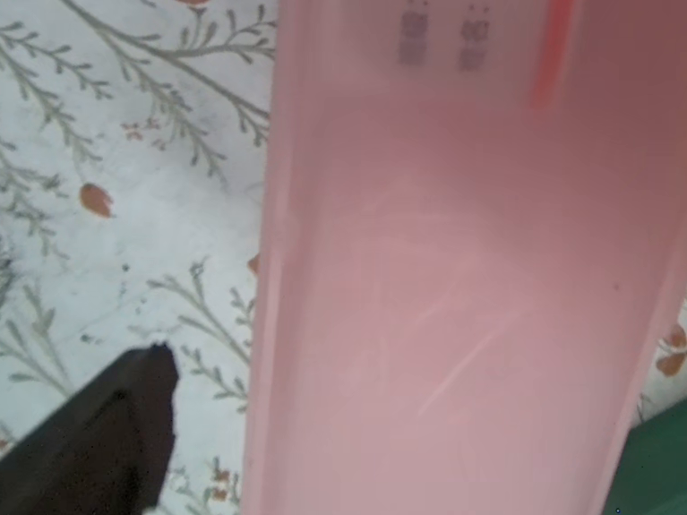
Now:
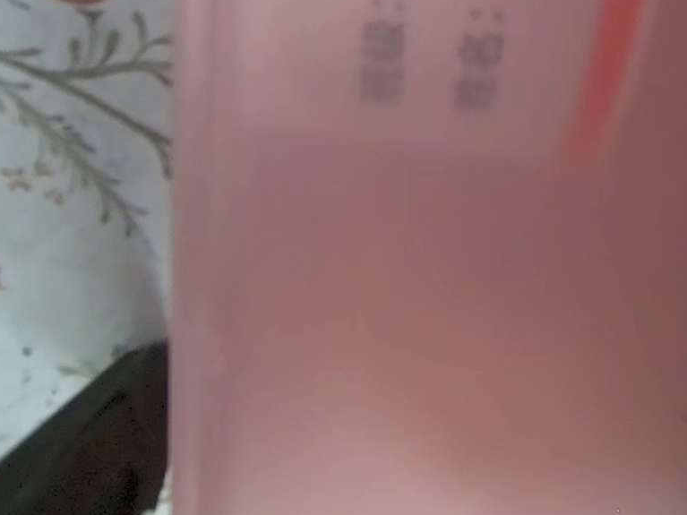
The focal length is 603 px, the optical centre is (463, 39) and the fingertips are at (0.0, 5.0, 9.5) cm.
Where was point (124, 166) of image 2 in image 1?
[212, 121]
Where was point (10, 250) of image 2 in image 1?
[121, 186]
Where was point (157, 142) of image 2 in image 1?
[237, 104]
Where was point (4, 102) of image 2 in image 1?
[130, 73]
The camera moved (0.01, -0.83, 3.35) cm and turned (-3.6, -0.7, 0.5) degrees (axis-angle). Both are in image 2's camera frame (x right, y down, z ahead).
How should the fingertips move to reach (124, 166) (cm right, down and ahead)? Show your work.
Match in image 1: (212, 121)
Lens distortion: small
With the camera's turn undone = (212, 121) rotated by (3.6, 0.7, -0.5) degrees = (223, 85)
Disparity in x = 223 - 124 = 99 px
Pixels from centre = 223 - 463 = -240 px
Depth = (focal length * move right - pixels from centre * move ahead) / disparity = (603 * 0.01 - (-240) * 3.35) / 99 = (6.03 - (-804)) / 99 = 810.03 / 99 = 8.2 cm
Right of the camera = (x - centre x) * depth / focal length = (124 - 463) * 8.2 / 603 = -4.6 cm
Down from the camera = (y - centre y) * depth / focal length = (166 - 39) * 8.2 / 603 = 1.7 cm
From the fingertips = (right, down, depth) - fingertips = (-4.6, 1.7, 8.2) - (0.0, 5.0, 9.5) = (-4.6, -3.3, -1.3) cm
Between the fingers? no
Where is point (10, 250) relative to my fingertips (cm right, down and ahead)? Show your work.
Match in image 1: (121, 186)
Lens distortion: small
With the camera's turn undone = (121, 186) rotated by (3.6, 0.7, -0.5) degrees = (136, 148)
Disparity in x = 136 - 10 = 126 px
Pixels from centre = 136 - 463 = -327 px
Depth = (focal length * move right - pixels from centre * move ahead) / disparity = (603 * 0.01 - (-327) * 3.35) / 126 = (6.03 - (-1095.45)) / 126 = 1101.48 / 126 = 8.7 cm
Right of the camera ≈ -6.5 cm
Down from the camera ≈ 2.9 cm
From the fingertips = (right, down, depth) - fingertips = (-6.5, 2.9, 8.7) - (0.0, 5.0, 9.5) = (-6.5, -2.1, -0.8) cm
Between the fingers? no
